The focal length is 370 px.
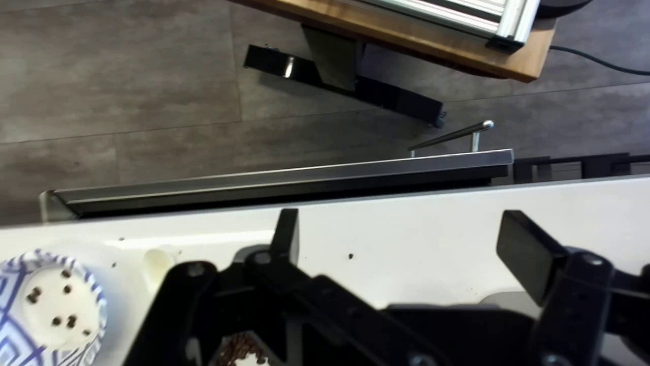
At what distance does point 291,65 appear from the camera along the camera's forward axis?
4.238 ft

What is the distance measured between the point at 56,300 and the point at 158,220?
0.16 meters

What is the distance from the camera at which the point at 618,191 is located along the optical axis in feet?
1.34

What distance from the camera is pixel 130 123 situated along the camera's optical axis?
139.3cm

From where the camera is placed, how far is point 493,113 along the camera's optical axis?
1.31 meters

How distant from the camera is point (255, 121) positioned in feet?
4.47

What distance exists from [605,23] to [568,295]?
1583 mm

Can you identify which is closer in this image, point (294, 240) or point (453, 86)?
point (294, 240)

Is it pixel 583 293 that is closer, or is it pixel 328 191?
pixel 583 293

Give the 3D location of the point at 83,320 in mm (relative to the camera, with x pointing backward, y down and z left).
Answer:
(-444, 162, 291)

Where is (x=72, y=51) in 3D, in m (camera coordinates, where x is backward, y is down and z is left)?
(-1.399, -0.500, 0.958)

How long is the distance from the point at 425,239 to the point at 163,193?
339 millimetres

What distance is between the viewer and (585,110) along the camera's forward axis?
1.29 meters

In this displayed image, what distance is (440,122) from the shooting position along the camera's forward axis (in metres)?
1.30

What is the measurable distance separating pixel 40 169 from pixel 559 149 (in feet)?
6.28

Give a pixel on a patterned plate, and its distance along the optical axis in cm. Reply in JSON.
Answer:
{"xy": [61, 305], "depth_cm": 44.7}

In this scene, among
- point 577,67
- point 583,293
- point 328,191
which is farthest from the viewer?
point 577,67

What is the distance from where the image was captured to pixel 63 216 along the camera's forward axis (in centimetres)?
48.6
